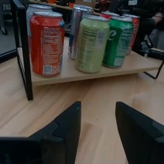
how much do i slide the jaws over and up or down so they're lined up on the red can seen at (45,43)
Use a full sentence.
The alignment correction needed for the red can seen at (45,43) in the gripper's own frame is 8.5 cm left and 3.2 cm up.
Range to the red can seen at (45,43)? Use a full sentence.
The camera is separated from the red can seen at (45,43) by 26.8 cm.
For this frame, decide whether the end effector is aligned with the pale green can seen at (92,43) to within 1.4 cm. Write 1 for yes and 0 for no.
0
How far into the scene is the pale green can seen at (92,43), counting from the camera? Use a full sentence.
Seen from the camera, the pale green can seen at (92,43) lies at a depth of 31.2 cm.
